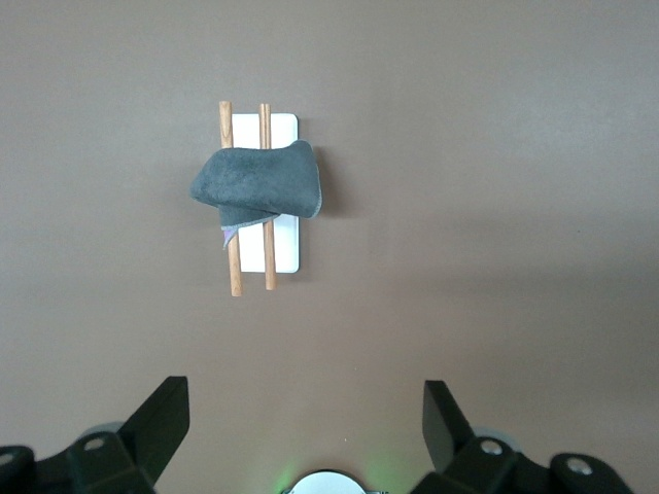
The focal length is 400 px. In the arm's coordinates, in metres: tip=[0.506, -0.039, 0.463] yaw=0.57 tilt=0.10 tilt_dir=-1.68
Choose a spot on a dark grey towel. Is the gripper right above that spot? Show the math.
Dark grey towel: at (254, 185)
Spot straight below the gripper: (345, 241)
Gap right in the picture ≈ -0.101 m
Gap up in the picture ≈ 0.089 m
Picture right, in the arm's axes = (cos(yaw), sin(yaw)) = (cos(0.57), sin(0.57)) = (0.842, 0.540)
Picture up, in the arm's axes = (-sin(yaw), cos(yaw)) = (-0.540, 0.842)
Move = gap right * picture right + gap up * picture up = -0.101 * (0.842, 0.540) + 0.089 * (-0.540, 0.842) = (-0.133, 0.020) m
New position = tip + move = (0.506, -0.039) + (-0.133, 0.020) = (0.373, -0.019) m
Distance to move = sqrt((-0.133)^2 + 0.020^2) = 0.134 m
Lined up (within 0.02 m)? 0.134 >= 0.02, so no
